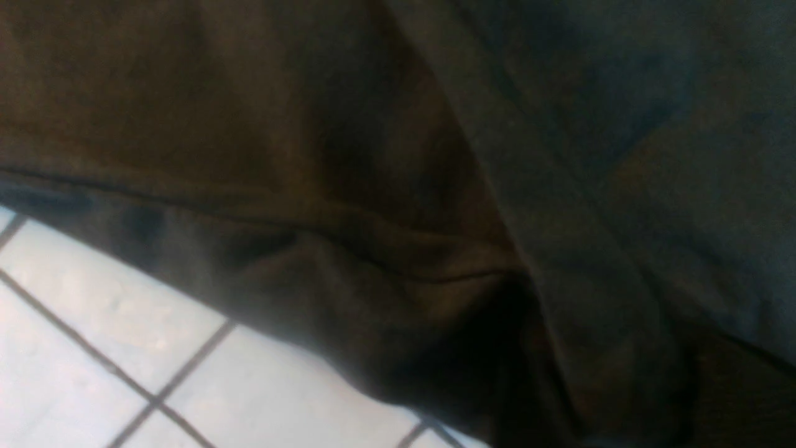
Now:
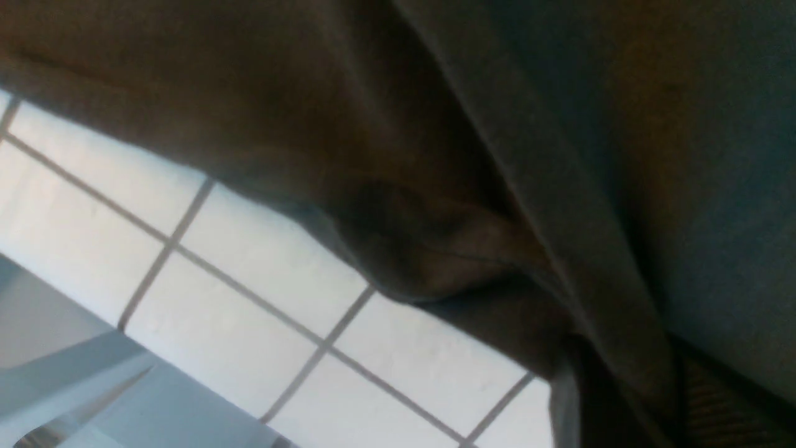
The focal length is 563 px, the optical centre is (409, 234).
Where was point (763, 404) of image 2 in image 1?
on the gripper
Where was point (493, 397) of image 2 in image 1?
out of view
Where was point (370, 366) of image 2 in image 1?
out of view
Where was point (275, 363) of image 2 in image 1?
out of view
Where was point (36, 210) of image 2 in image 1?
out of view
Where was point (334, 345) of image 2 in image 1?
out of view
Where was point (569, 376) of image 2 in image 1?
on the gripper
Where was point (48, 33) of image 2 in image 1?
out of view
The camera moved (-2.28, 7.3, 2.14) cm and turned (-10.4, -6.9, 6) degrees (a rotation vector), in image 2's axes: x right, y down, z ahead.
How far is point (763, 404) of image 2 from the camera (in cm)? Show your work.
Same point in image 1: it moves with the camera, so can't triangulate
Depth by eye ~ 8.6 cm
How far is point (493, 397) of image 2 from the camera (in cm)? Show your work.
Same point in image 1: out of view, so can't triangulate
Depth by eye ~ 15.8 cm
